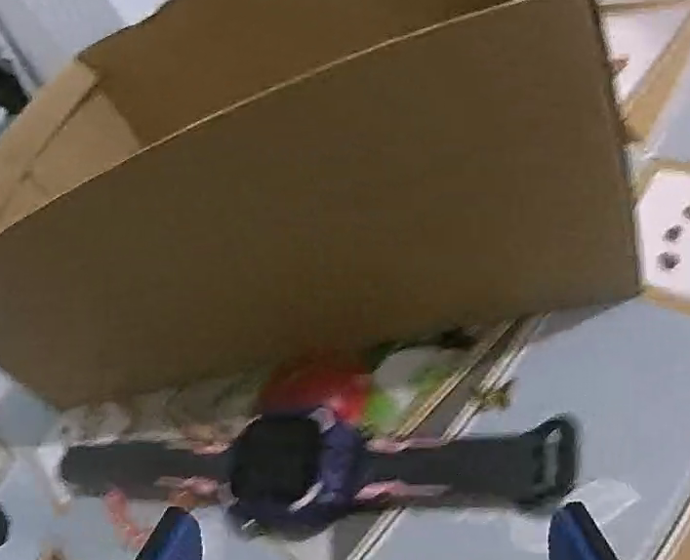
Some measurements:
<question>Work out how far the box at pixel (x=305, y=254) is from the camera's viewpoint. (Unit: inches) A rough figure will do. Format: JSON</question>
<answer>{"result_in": 8}</answer>
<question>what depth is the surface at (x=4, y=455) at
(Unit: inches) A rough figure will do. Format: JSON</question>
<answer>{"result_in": 12}</answer>
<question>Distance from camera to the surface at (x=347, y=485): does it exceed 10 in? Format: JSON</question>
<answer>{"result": false}</answer>
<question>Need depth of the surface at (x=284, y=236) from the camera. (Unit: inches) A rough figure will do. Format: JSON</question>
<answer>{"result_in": 8}</answer>
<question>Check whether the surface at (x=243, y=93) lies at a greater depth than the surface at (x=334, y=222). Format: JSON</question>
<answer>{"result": true}</answer>
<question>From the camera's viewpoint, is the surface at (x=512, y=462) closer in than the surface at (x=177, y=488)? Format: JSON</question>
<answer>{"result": true}</answer>
